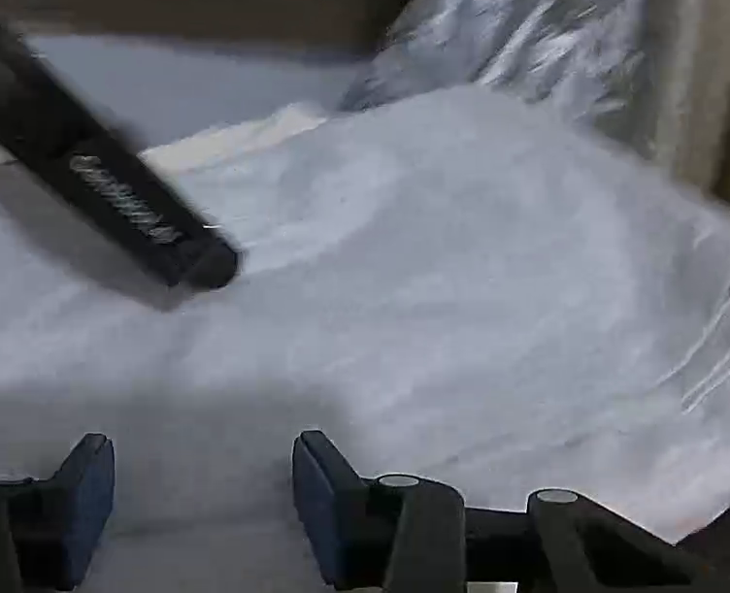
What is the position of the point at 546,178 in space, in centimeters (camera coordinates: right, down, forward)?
(6.9, -4.3, 26.1)

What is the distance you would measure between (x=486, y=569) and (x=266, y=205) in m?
0.18

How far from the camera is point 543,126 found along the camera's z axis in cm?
28.8

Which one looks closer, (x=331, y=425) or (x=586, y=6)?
(x=331, y=425)

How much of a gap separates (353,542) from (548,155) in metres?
0.21

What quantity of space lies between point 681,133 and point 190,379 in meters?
0.90

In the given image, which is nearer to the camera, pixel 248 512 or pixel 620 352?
pixel 248 512

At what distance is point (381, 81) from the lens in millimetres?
847

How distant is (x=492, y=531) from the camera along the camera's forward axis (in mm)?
92

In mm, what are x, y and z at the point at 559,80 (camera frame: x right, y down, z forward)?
(257, -268, 866)

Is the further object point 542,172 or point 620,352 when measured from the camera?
point 542,172

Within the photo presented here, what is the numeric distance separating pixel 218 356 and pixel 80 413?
0.04 m

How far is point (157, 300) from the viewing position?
207 mm

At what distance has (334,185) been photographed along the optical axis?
25.7cm

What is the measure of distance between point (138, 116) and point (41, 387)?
0.67 metres

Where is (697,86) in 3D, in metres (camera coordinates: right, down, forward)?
(0.465, -0.274, 0.878)

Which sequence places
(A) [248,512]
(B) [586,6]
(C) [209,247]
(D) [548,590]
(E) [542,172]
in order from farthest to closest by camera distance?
(B) [586,6] → (E) [542,172] → (C) [209,247] → (A) [248,512] → (D) [548,590]

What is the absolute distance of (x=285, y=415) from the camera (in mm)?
177

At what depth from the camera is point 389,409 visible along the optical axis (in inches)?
7.19

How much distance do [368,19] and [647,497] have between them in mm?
780

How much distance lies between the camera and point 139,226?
176 mm

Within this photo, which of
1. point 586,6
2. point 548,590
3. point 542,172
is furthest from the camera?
point 586,6

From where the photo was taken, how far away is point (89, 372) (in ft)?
0.59
